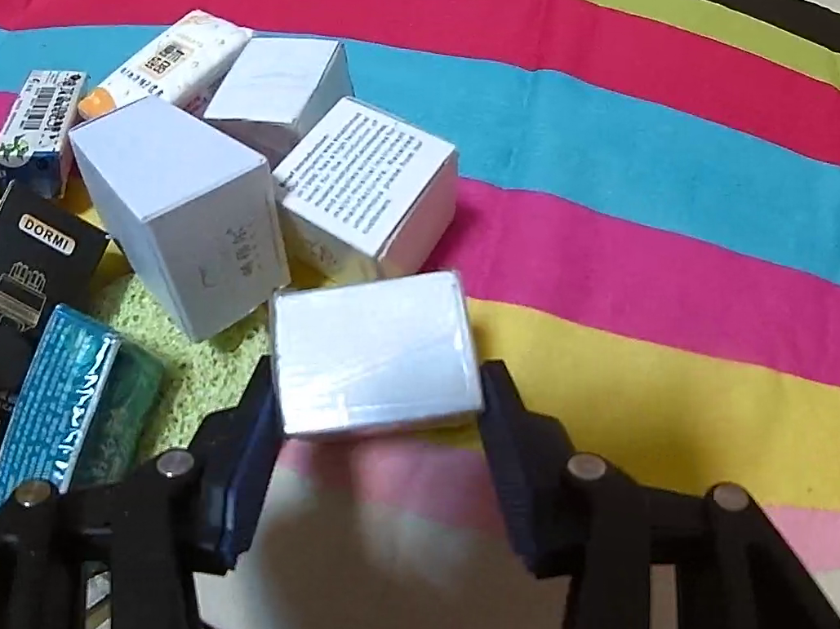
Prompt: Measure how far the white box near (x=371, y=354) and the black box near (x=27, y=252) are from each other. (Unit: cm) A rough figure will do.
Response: 11cm

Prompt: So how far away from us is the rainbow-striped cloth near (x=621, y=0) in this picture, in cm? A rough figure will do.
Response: 22cm

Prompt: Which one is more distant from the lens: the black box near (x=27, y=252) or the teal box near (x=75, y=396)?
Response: The black box

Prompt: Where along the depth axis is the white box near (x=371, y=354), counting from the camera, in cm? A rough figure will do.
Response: 11cm

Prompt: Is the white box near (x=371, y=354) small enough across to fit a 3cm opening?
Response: No

